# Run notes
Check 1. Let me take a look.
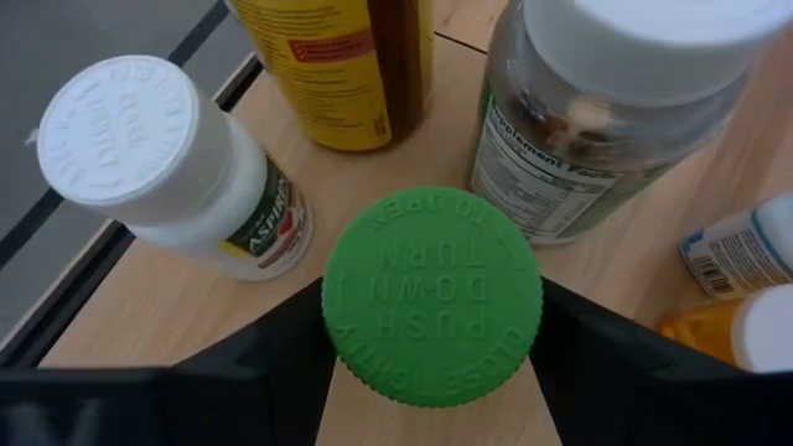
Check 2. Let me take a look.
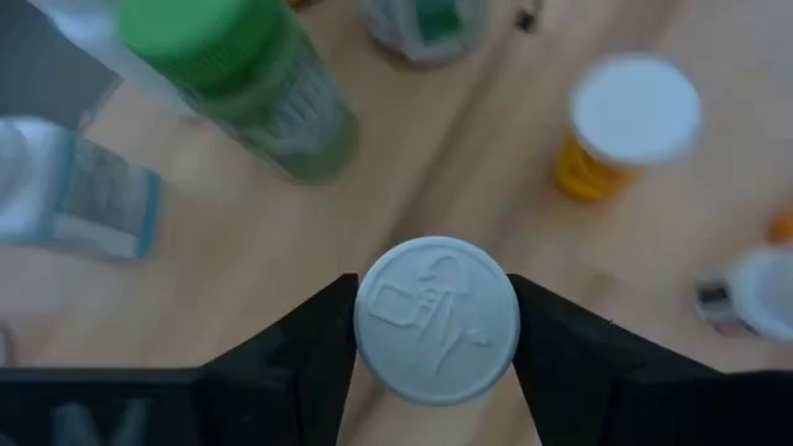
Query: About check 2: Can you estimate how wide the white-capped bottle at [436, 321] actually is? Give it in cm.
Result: 3.7 cm.
